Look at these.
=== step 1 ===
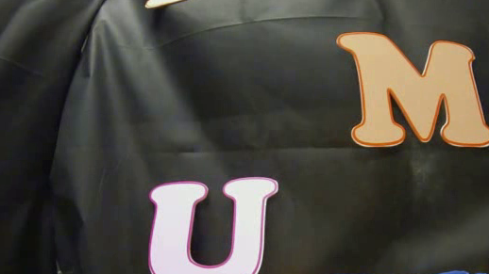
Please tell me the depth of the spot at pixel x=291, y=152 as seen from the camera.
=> ~68.1 centimeters
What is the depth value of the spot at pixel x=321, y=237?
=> ~62.1 centimeters
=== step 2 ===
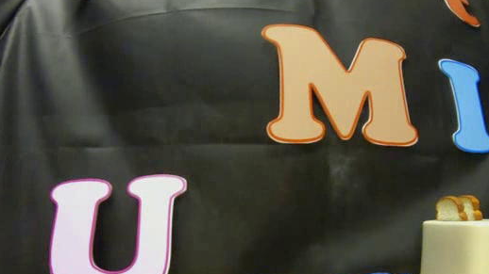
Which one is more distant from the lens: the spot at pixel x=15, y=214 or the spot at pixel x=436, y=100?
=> The spot at pixel x=436, y=100
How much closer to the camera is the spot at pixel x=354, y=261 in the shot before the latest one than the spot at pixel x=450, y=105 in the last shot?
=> 9.7 centimeters
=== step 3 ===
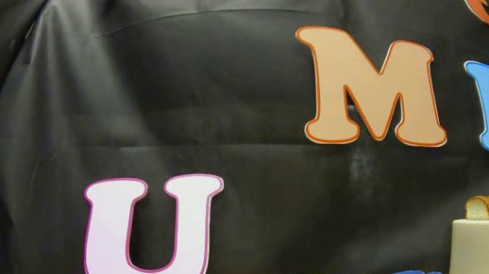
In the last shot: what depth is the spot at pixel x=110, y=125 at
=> ~67.4 centimeters
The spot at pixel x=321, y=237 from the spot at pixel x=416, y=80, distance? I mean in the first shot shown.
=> ~47.5 centimeters
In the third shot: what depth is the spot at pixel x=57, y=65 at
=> ~68.3 centimeters
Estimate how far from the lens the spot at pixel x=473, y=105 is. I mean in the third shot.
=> ~65.8 centimeters
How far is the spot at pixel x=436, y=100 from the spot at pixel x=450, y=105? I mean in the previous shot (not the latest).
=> ~5.2 centimeters
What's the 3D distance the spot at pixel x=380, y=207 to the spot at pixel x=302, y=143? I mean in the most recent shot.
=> ~23.7 centimeters
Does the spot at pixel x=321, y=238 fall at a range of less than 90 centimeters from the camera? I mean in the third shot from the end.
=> Yep
